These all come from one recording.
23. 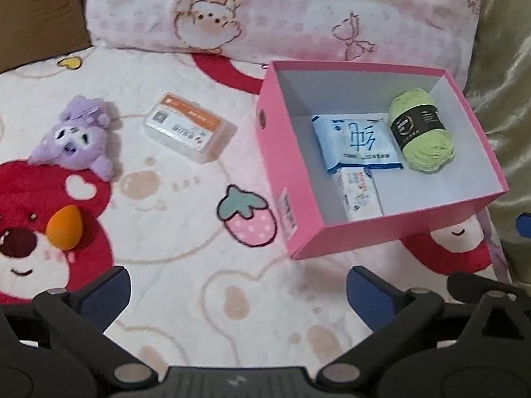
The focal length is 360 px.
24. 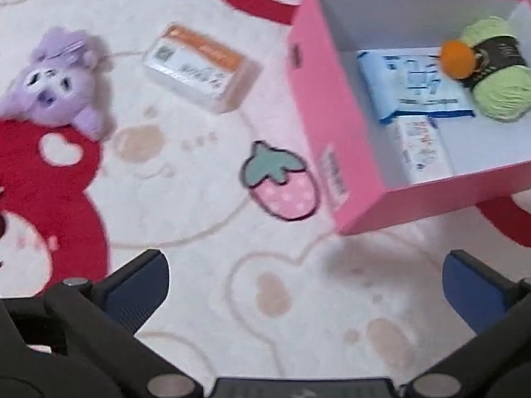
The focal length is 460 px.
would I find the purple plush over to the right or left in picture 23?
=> left
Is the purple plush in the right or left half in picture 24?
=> left
